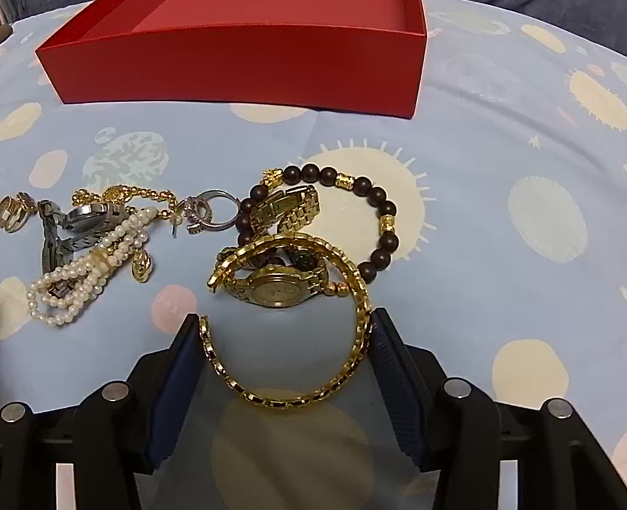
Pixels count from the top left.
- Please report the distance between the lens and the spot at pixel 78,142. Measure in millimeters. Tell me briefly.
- Roughly 181 mm from the viewpoint.
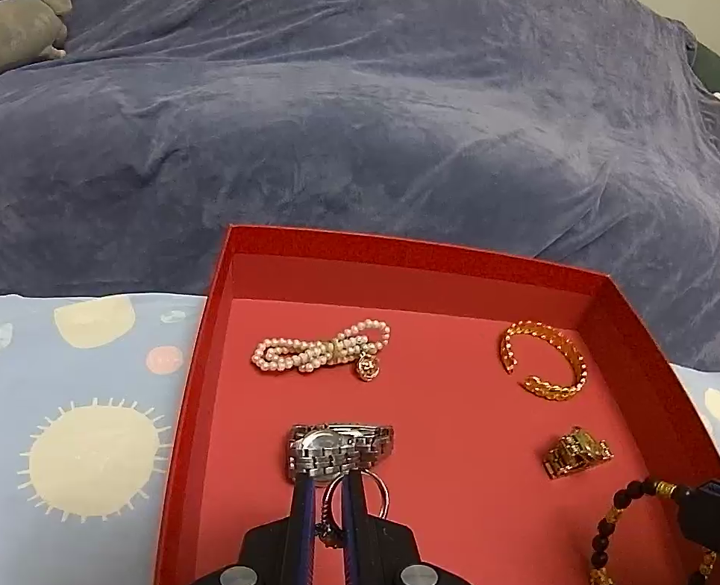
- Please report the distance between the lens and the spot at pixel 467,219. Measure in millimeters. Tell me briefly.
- Roughly 672 mm from the viewpoint.
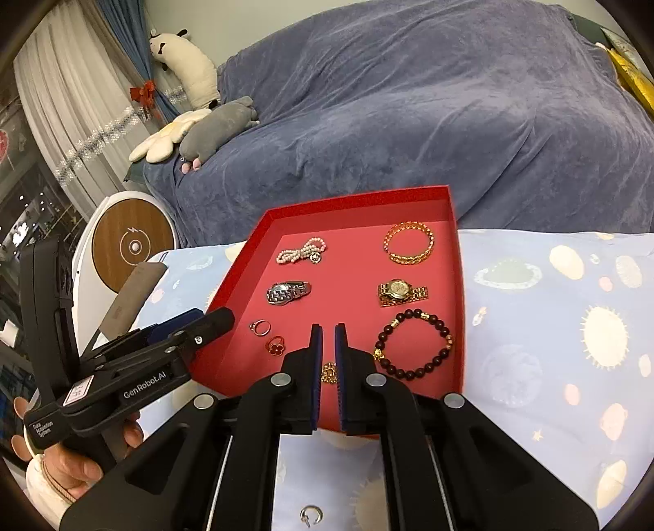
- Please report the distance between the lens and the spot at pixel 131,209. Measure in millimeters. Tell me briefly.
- Roughly 867 mm from the viewpoint.
